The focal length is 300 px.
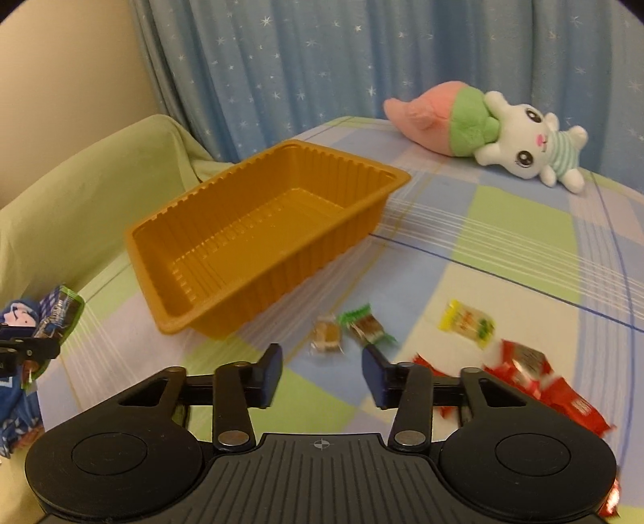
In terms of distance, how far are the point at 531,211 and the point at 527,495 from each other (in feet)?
1.285

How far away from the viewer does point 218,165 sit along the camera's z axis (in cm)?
110.4

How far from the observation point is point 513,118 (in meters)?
0.333

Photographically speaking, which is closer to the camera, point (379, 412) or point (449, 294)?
point (379, 412)

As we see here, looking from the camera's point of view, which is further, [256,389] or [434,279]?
[434,279]

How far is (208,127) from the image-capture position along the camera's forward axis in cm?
112.9

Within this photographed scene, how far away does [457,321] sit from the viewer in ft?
0.738

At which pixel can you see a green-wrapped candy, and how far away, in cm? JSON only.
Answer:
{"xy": [364, 325], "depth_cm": 23.0}

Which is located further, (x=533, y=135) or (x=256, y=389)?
(x=533, y=135)

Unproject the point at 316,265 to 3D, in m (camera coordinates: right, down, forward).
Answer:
(-0.005, -0.013, 0.290)

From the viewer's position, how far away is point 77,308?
209 millimetres

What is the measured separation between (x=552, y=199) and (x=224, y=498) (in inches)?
18.97

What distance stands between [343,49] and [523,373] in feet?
2.643

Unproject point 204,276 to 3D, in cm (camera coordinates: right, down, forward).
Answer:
(-13.2, -0.3, 32.3)

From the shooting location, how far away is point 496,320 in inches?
8.82

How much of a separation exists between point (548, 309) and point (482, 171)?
27.5cm

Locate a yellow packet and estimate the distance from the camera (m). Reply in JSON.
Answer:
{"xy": [467, 323], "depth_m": 0.218}

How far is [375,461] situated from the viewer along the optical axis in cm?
5.0

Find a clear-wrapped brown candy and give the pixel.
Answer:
[327,335]

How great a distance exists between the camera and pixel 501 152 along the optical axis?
368mm
